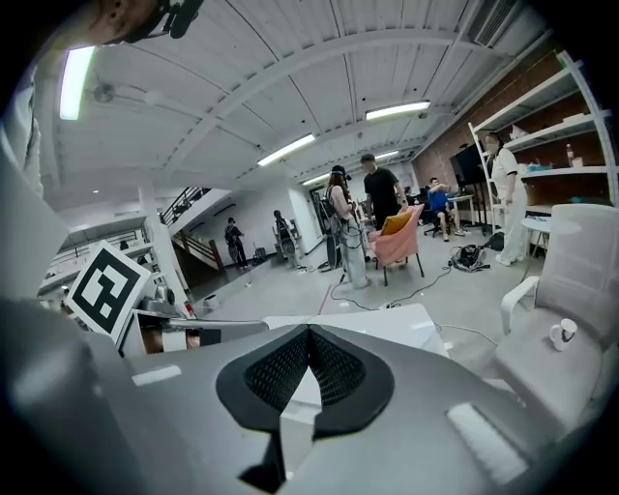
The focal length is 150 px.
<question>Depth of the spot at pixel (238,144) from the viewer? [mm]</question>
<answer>2254</answer>
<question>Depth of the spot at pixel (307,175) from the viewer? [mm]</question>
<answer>4893</answer>
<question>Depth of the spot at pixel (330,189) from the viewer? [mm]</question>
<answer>1633</answer>
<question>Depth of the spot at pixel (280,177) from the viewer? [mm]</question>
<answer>4431</answer>
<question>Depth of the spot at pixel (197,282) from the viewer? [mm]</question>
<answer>3942</answer>
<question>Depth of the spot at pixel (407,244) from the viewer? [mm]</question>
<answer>1517</answer>
